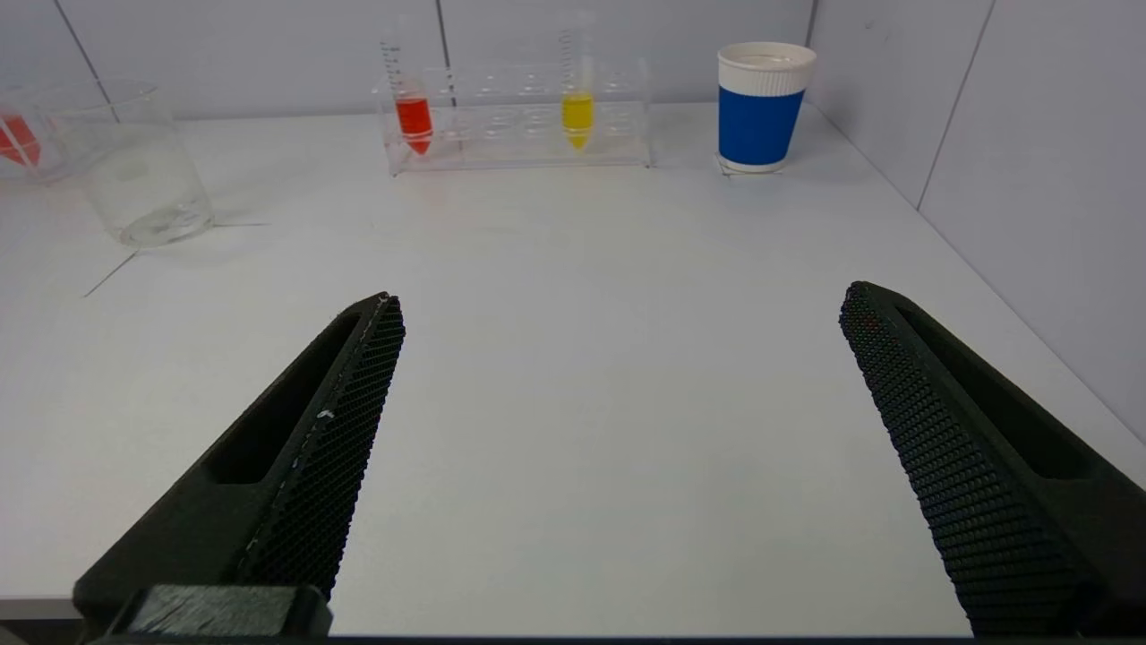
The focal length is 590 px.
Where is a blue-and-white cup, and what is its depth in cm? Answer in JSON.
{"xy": [765, 68], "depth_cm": 44.5}
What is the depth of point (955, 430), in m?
0.086
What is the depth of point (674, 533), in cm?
23.9
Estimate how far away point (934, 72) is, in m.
0.415
